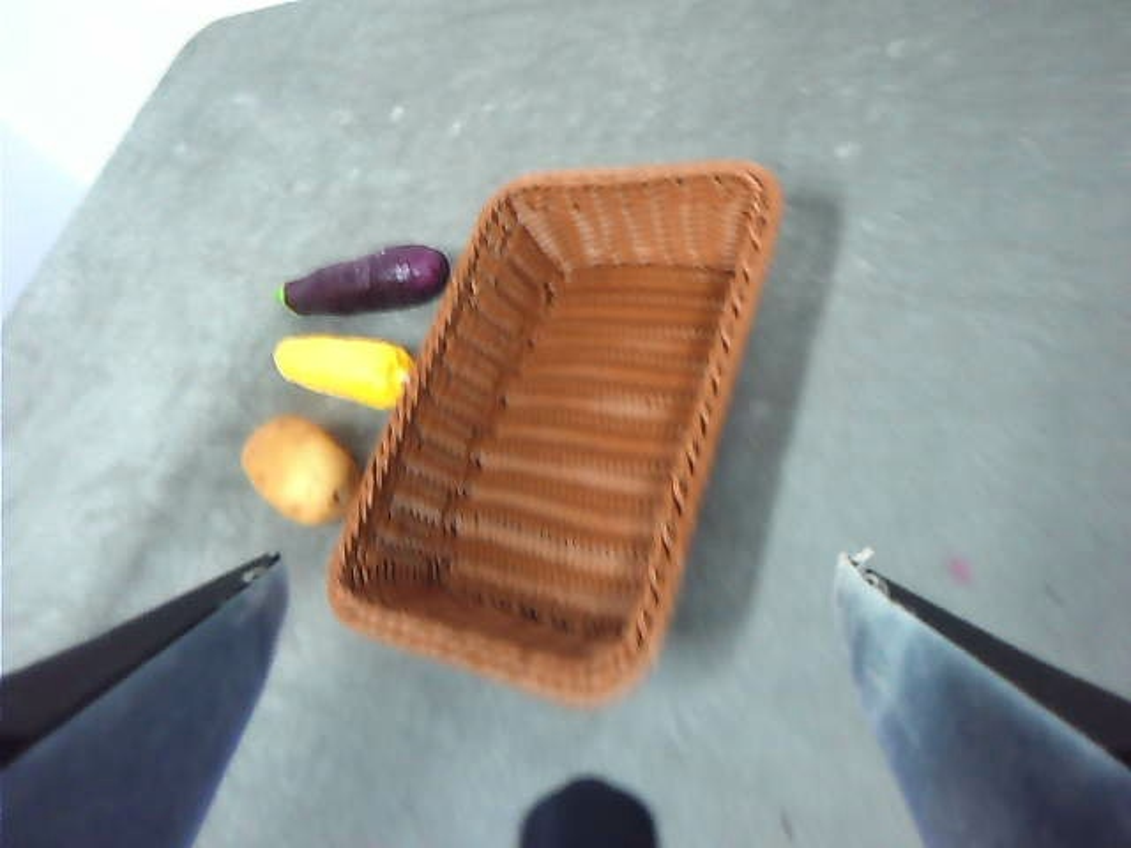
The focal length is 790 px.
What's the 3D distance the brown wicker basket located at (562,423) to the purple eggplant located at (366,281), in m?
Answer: My estimate is 0.199 m.
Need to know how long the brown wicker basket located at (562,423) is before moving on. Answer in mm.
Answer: It's 275 mm long.
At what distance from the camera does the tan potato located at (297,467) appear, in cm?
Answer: 48.8 cm from the camera.
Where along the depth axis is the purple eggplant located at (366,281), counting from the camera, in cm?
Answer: 57.1 cm or so.
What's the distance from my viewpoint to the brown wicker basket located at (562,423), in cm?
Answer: The camera is 47.6 cm from the brown wicker basket located at (562,423).
